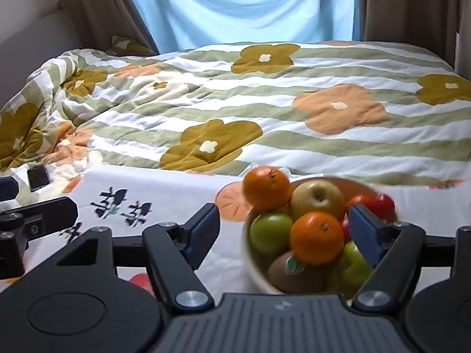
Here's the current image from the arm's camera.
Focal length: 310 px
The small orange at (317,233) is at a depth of 30 cm.
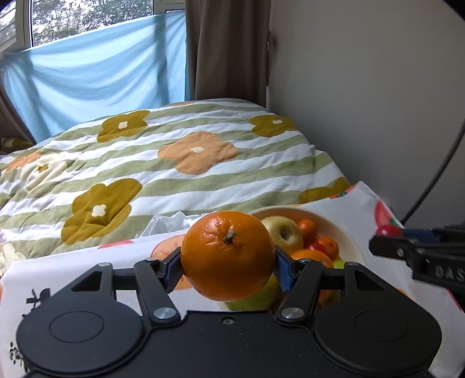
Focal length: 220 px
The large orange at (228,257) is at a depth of 11 cm.
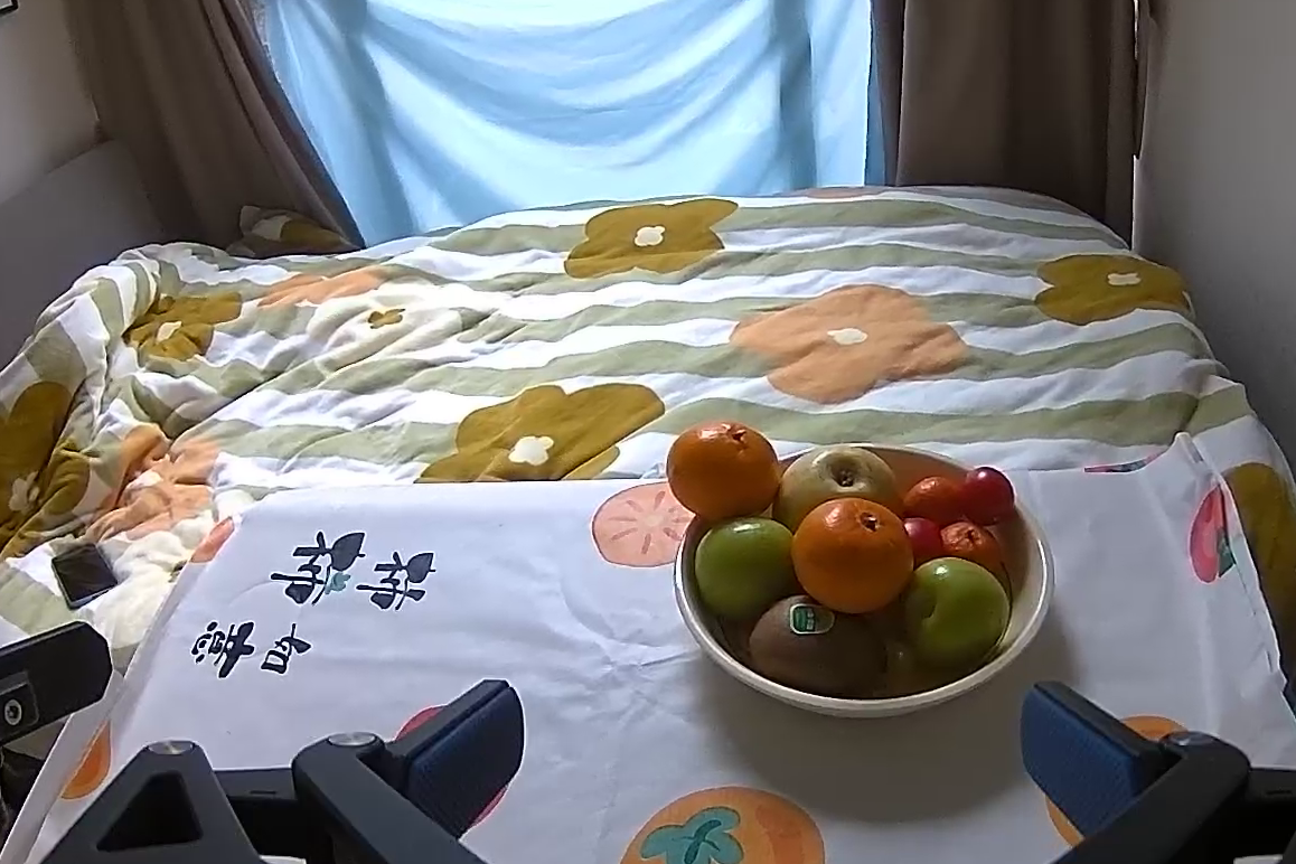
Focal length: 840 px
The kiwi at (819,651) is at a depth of 39 cm.
